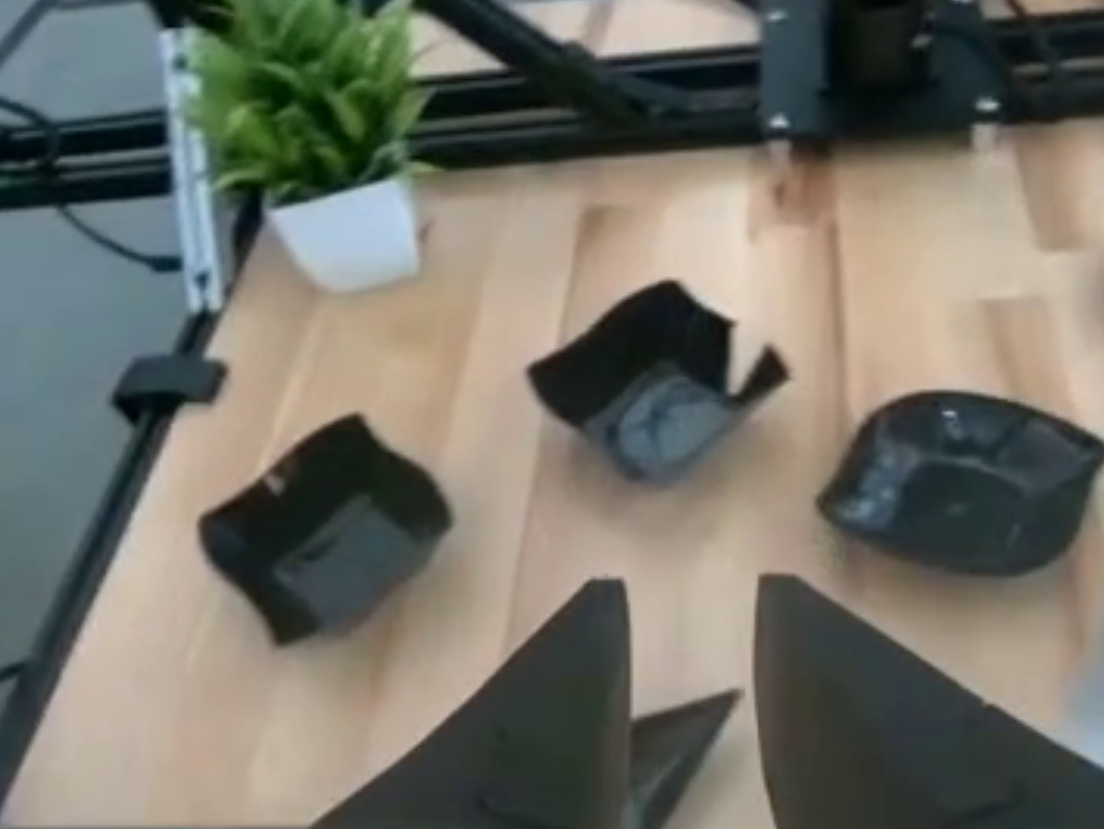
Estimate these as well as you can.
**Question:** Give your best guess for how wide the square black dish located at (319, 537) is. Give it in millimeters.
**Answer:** 83

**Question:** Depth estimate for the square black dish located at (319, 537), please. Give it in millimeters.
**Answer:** 409

